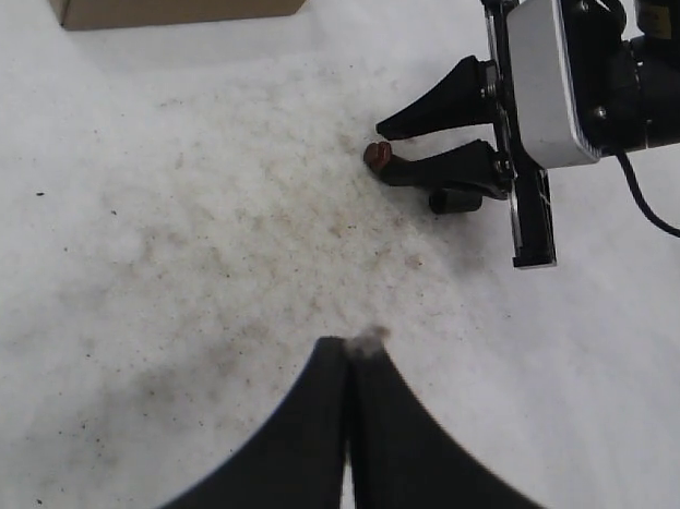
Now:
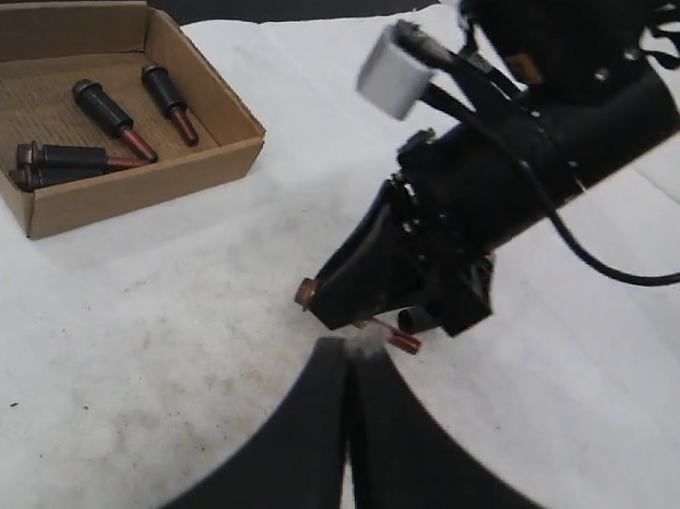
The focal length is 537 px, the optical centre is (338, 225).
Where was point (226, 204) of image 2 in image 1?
[271, 40]
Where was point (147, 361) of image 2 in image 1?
[179, 181]
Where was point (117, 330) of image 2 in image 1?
[150, 144]
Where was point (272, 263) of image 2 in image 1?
[312, 113]
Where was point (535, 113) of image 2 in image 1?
moved
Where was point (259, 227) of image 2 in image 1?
[303, 73]
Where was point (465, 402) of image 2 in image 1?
[481, 287]
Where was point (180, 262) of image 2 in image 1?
[219, 90]
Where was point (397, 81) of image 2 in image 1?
moved
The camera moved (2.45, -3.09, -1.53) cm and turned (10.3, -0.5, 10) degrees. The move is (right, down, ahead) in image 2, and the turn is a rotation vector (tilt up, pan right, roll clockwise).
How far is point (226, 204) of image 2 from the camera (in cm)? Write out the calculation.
In image 1: (271, 40)
Lens distortion: small
Without the rotation = (271, 40) rotated by (-10.3, 0.5, -10) degrees = (257, 156)
Parallax in y = 156 - 204 = -48 px
Pixels from centre = 156 - 225 = -69 px
Depth = (focal length × move down - pixels from centre × move ahead) / parallax = (537 × (-3.09) - (-69) × (-1.53)) / (-48) = (-1659.33 - 105.57) / (-48) = -1764.9 / (-48) = 36.8 cm
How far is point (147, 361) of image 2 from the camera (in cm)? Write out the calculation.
In image 1: (179, 181)
Lens distortion: small
Without the rotation = (179, 181) rotated by (-10.3, 0.5, -10) degrees = (186, 305)
Parallax in y = 305 - 361 = -56 px
Pixels from centre = 305 - 225 = 80 px
Depth = (focal length × move down - pixels from centre × move ahead) / parallax = (537 × (-3.09) - 80 × (-1.53)) / (-56) = (-1659.33 - (-122.4)) / (-56) = -1536.93 / (-56) = 27.4 cm
